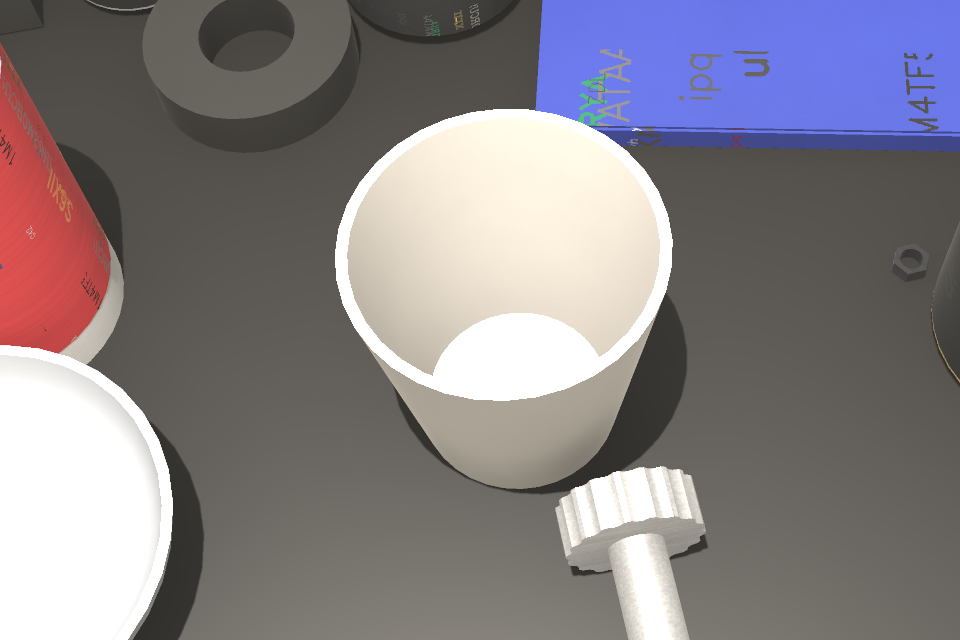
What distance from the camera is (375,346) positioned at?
37.0 cm

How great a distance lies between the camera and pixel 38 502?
448 millimetres

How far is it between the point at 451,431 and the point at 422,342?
0.175ft

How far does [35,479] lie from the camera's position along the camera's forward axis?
0.45 meters

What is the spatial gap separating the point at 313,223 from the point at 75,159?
0.09 meters

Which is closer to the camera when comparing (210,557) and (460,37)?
(210,557)

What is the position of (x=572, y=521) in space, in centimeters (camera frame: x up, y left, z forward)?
(-5.3, -2.5, 40.8)

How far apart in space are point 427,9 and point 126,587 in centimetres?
20.8

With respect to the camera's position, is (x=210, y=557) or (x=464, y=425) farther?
(x=210, y=557)

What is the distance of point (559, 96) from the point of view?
49.6 cm

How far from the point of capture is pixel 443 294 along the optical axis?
1.461 feet

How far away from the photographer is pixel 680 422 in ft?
1.48

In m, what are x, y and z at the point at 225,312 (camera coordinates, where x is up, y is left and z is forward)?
(0.002, 0.079, 0.478)

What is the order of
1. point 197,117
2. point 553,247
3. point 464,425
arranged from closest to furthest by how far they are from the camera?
1. point 464,425
2. point 553,247
3. point 197,117

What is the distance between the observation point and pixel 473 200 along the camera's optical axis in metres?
0.42

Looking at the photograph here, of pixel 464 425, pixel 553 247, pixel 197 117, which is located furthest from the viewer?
pixel 197 117

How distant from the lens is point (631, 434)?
0.45m

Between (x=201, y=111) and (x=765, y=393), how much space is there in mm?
198

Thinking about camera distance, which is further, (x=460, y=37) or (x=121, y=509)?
(x=460, y=37)

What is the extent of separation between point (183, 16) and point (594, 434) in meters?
0.21

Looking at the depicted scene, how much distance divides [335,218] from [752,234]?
13.2 centimetres

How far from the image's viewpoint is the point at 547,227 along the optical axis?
1.413ft

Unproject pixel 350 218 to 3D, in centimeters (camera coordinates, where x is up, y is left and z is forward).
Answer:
(2.6, 3.3, 38.7)
